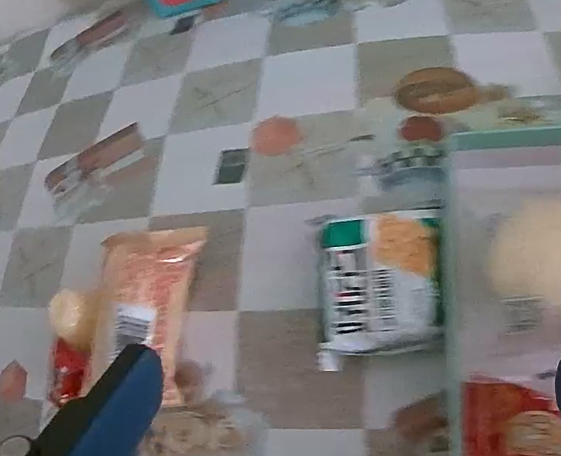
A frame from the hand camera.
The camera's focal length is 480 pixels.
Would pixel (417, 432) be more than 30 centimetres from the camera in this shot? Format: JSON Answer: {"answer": false}
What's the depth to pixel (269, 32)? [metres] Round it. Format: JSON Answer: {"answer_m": 0.34}
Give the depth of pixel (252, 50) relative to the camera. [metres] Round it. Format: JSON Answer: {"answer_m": 0.34}
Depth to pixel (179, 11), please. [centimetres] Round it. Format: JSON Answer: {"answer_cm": 39}
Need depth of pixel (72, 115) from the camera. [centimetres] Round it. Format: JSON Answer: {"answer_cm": 37}
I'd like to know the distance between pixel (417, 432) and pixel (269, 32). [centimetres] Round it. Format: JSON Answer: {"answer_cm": 29}
